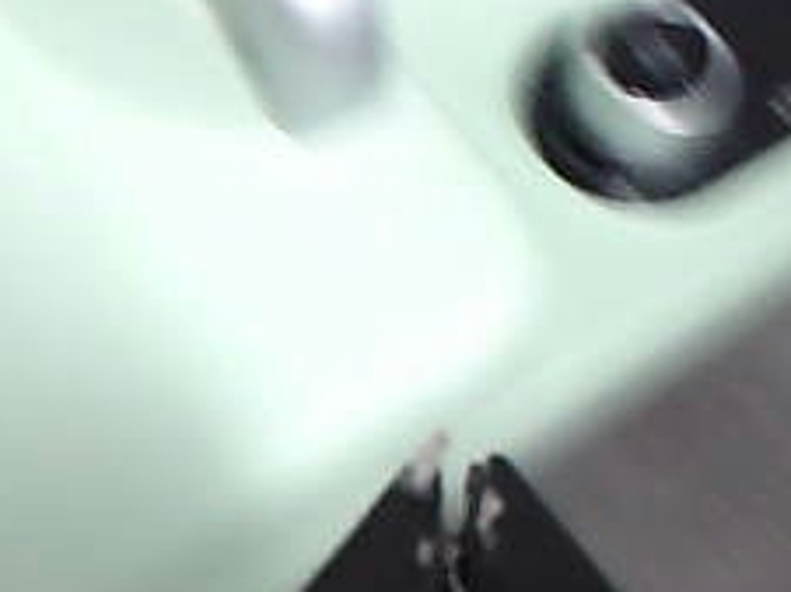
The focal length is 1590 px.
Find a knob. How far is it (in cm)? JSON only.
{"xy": [652, 78], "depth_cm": 32.5}
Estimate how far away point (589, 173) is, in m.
0.33
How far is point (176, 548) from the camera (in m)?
0.25
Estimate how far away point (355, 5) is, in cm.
27.2
